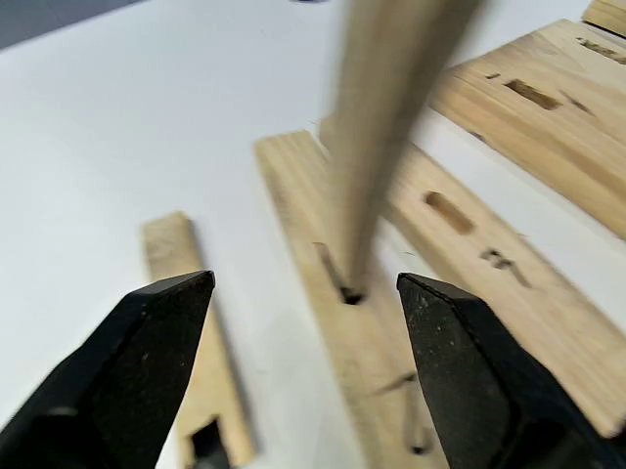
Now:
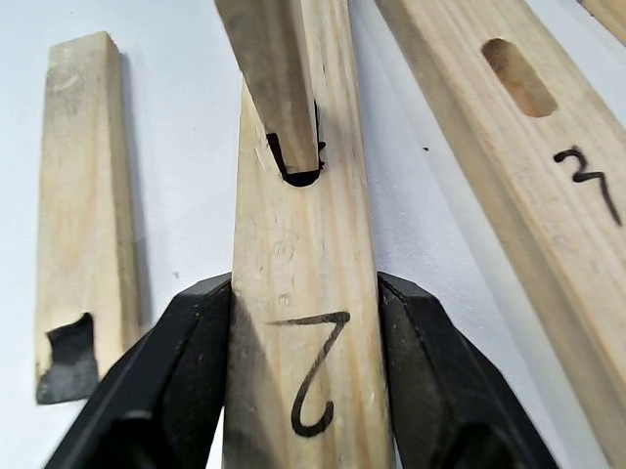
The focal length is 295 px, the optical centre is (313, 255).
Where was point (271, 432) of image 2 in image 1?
out of view
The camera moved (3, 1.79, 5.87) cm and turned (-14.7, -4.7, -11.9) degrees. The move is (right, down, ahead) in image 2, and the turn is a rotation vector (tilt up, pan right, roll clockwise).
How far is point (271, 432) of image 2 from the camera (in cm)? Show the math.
Same point in image 1: out of view, so can't triangulate
Depth ≈ 7.3 cm
